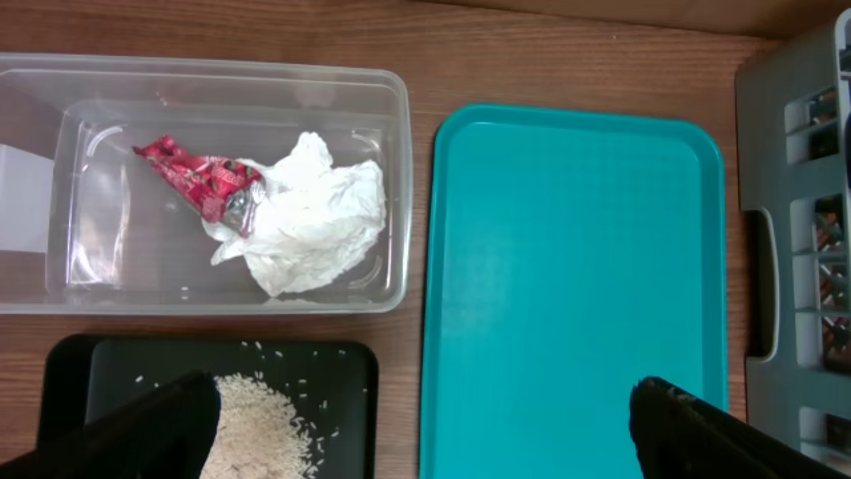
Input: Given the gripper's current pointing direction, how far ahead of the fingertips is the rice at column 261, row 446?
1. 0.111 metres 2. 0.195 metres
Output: 2
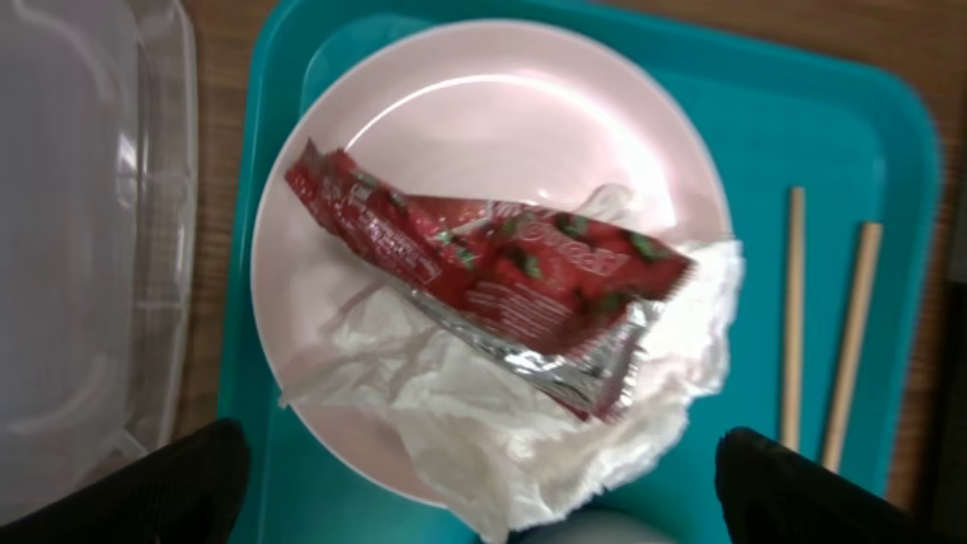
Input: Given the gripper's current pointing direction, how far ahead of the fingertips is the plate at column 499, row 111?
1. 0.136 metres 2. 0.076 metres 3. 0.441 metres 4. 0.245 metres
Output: 1
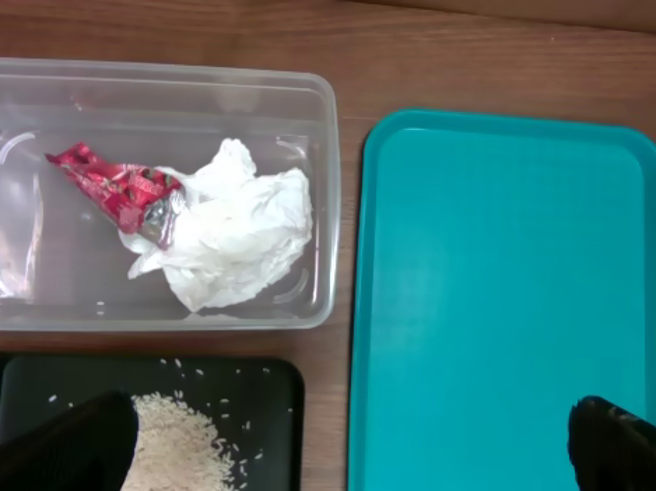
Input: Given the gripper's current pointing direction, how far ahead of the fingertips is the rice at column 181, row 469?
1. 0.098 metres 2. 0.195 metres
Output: 2
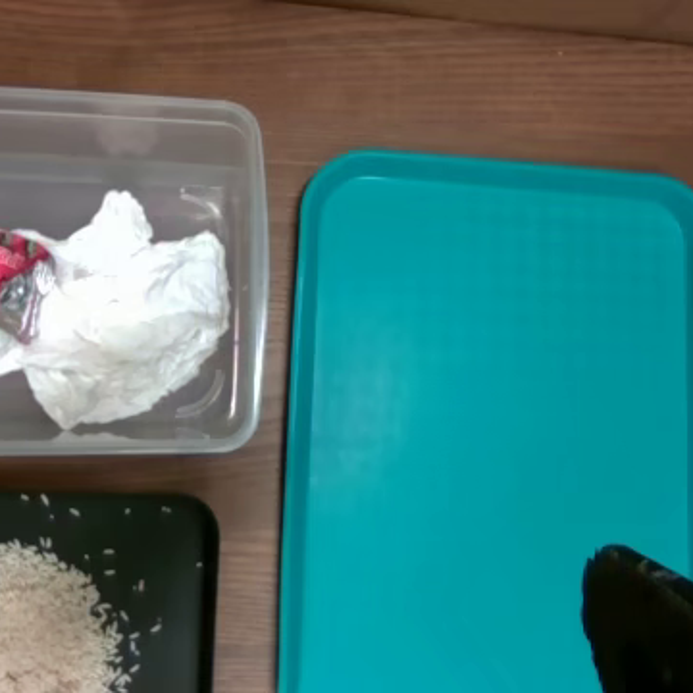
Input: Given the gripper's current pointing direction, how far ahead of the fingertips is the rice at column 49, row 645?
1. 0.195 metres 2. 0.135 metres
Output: 1
